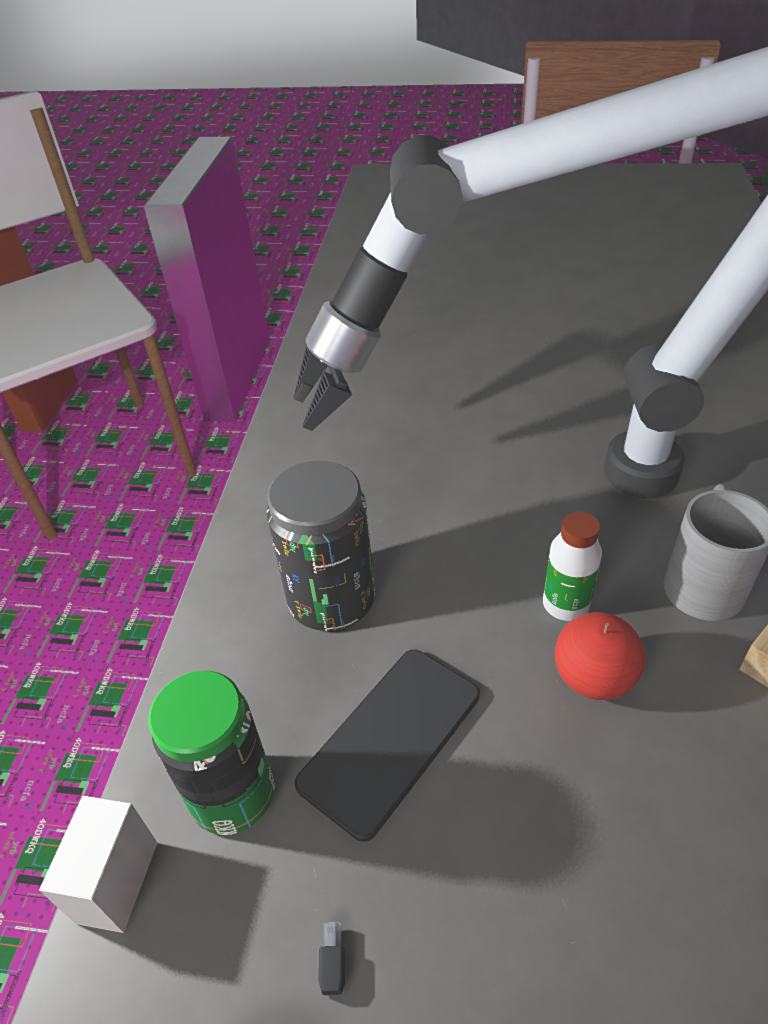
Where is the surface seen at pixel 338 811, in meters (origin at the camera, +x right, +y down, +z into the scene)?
(-0.034, 0.224, 0.572)

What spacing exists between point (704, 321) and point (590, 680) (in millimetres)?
329

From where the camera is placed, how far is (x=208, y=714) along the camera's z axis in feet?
1.636

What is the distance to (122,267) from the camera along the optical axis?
2894 millimetres

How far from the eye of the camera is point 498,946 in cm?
51.1

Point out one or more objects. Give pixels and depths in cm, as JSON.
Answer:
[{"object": "phone", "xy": [386, 744], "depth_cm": 60.8}]

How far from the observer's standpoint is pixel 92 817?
1.695ft

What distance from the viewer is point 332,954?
0.499 metres

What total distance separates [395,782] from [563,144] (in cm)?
51.0

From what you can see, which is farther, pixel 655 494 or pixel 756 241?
pixel 655 494

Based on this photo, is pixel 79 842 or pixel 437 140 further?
pixel 437 140

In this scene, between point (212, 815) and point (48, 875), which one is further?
point (212, 815)

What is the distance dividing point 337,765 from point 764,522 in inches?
16.20

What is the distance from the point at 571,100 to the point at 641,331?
1.085 metres

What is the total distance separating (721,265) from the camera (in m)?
0.652

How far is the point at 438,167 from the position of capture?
0.613m

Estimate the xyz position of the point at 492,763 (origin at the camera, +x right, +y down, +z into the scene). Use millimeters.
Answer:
(85, 198, 601)

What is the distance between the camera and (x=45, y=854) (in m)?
1.356
